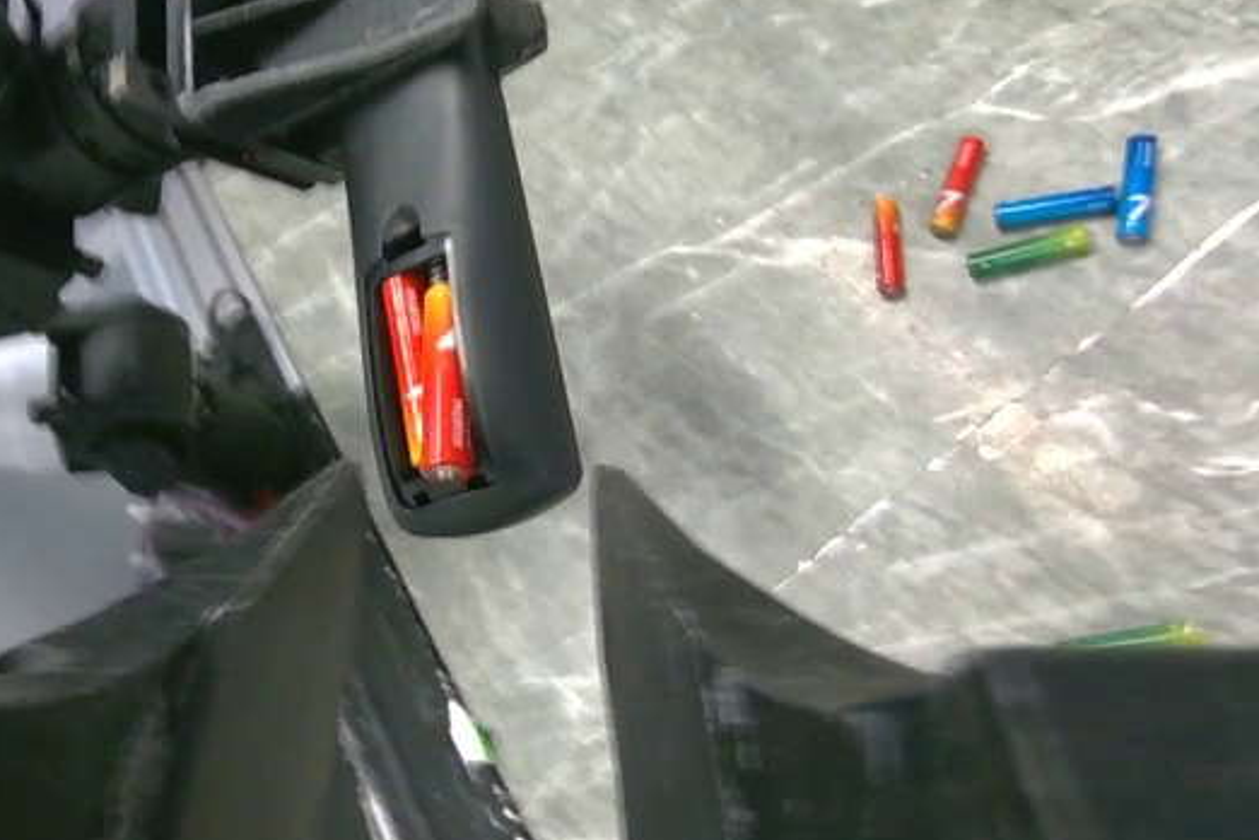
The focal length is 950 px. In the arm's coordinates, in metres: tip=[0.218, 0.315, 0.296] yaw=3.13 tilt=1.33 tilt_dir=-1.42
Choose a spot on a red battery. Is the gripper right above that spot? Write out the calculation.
Red battery: at (406, 288)
Where the gripper would land: (891, 658)
Error right in the picture ≈ -0.039 m
Error up in the picture ≈ 0.058 m
Picture right, in the arm's axes = (cos(yaw), sin(yaw)) = (cos(3.13), sin(3.13)) = (-1.000, 0.012)
Picture up, in the arm's axes = (-sin(yaw), cos(yaw)) = (-0.012, -1.000)
Move = error right * picture right + error up * picture up = -0.039 * (-1.000, 0.012) + 0.058 * (-0.012, -1.000) = (0.038, -0.058) m
New position = tip + move = (0.218, 0.315) + (0.038, -0.058) = (0.256, 0.257) m
Length of the move = sqrt(0.038^2 + (-0.058)^2) = 0.069 m
Lined up (within 0.02 m)? 0.069 >= 0.02, so no
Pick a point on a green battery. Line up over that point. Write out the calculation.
Green battery: at (1055, 247)
Where the gripper would land: (891, 658)
Error right in the picture ≈ 0.087 m
Error up in the picture ≈ 0.151 m
Picture right, in the arm's axes = (cos(yaw), sin(yaw)) = (cos(3.13), sin(3.13)) = (-1.000, 0.012)
Picture up, in the arm's axes = (-sin(yaw), cos(yaw)) = (-0.012, -1.000)
Move = error right * picture right + error up * picture up = 0.087 * (-1.000, 0.012) + 0.151 * (-0.012, -1.000) = (-0.089, -0.150) m
New position = tip + move = (0.218, 0.315) + (-0.089, -0.150) = (0.129, 0.165) m
Length of the move = sqrt((-0.089)^2 + (-0.150)^2) = 0.174 m
Lined up before the move (within 0.02 m)? 0.174 >= 0.02, so no
